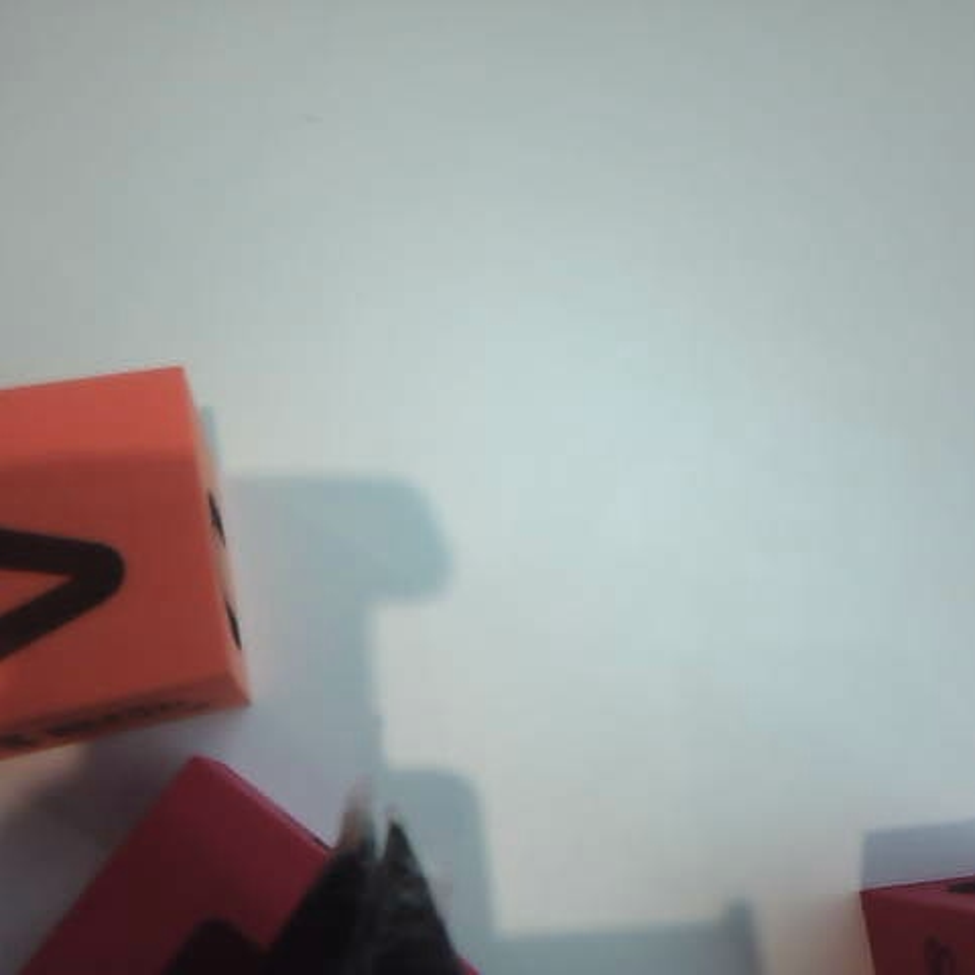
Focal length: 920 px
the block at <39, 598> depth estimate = 13 centimeters
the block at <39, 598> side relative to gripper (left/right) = left
